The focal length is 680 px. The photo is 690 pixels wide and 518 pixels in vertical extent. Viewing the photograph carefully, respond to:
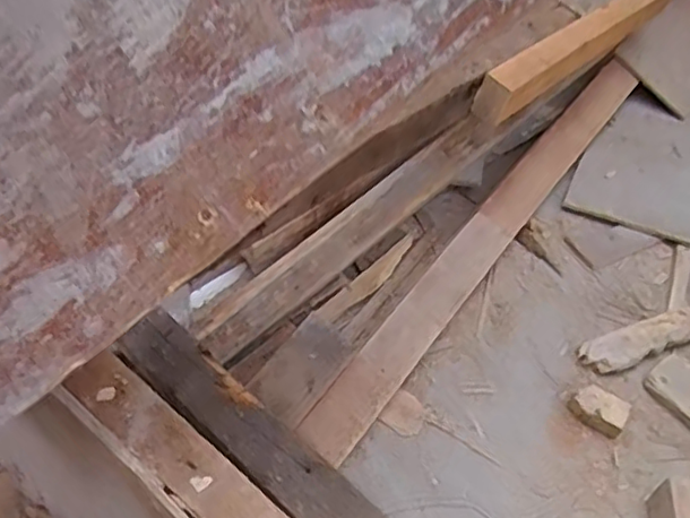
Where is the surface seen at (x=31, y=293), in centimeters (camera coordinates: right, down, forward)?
(-13.9, 1.5, 30.1)

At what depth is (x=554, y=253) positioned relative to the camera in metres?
0.905

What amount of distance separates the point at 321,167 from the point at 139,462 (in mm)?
215

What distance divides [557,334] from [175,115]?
654 mm

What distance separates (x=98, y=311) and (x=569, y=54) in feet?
2.360

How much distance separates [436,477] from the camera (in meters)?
0.715

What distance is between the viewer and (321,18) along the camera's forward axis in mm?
261

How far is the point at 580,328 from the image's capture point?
829mm

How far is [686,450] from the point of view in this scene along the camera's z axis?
0.733m

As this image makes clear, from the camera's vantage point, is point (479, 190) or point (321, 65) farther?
point (479, 190)

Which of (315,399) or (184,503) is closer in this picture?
(184,503)

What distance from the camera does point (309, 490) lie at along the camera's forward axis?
1.813 feet

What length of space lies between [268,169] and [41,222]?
0.103 m

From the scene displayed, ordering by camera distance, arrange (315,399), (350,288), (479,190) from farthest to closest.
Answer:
(479,190), (350,288), (315,399)

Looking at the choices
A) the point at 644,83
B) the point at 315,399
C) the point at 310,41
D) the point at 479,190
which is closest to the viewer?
the point at 310,41

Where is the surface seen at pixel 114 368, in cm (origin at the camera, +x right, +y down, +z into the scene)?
(-14.1, 6.7, 41.9)

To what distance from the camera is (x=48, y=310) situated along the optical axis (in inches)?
11.89

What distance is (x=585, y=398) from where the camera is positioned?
2.446ft

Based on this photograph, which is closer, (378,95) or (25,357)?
(378,95)

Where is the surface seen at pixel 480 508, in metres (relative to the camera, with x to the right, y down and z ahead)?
(0.138, 0.255, 0.697)

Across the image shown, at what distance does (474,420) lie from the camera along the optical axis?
2.468 ft

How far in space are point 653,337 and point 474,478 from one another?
280mm
